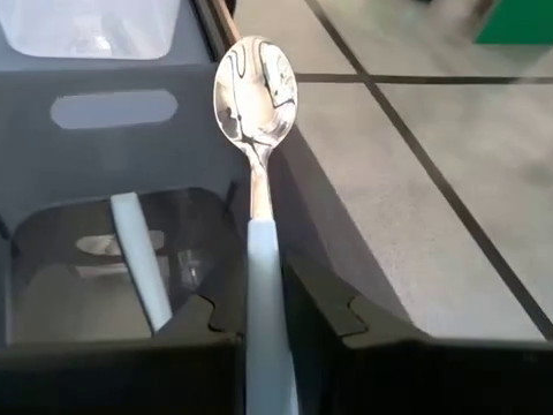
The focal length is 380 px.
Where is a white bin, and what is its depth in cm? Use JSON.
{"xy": [92, 29], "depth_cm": 27.4}
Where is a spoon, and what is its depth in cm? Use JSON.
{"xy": [254, 78], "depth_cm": 12.6}
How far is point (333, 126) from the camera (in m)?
1.659
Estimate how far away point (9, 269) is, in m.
0.186
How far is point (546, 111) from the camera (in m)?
2.093
